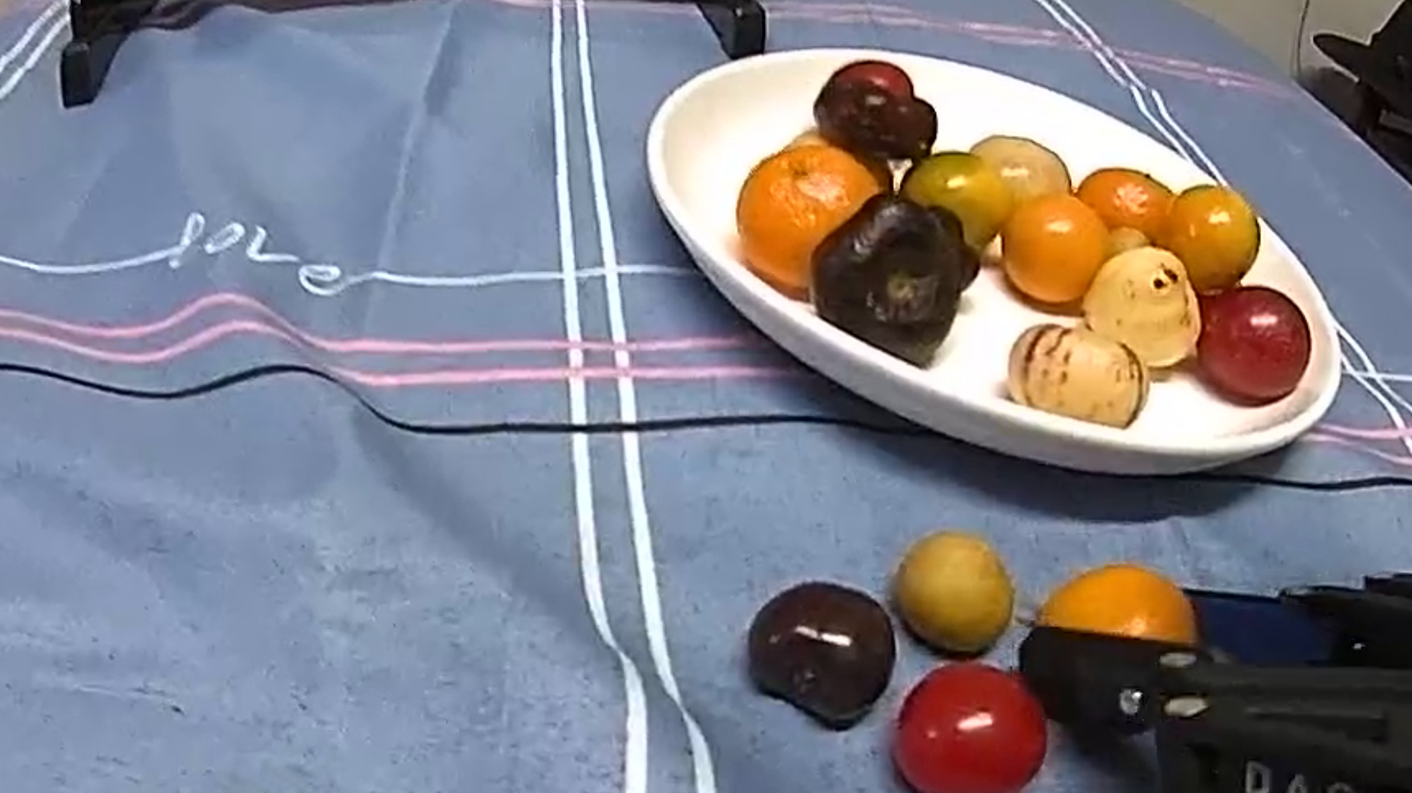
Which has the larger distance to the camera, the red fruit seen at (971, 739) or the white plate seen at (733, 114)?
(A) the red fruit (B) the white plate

(B)

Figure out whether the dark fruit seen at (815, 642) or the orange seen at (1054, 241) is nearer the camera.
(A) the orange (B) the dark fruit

(B)

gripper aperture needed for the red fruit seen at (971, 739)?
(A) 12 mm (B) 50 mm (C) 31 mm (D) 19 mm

(C)

